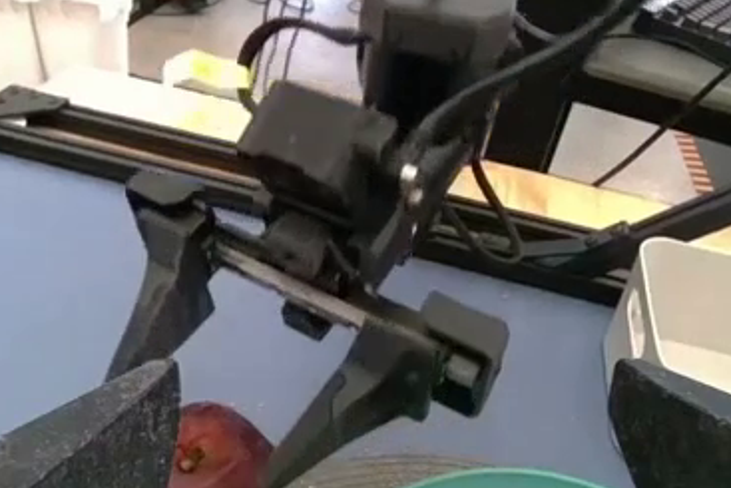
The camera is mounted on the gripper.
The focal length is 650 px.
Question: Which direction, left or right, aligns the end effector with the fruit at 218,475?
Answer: left

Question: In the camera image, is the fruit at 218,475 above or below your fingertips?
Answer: below

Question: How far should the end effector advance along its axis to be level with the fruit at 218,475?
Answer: 13.1cm

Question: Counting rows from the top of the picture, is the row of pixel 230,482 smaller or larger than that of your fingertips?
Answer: larger

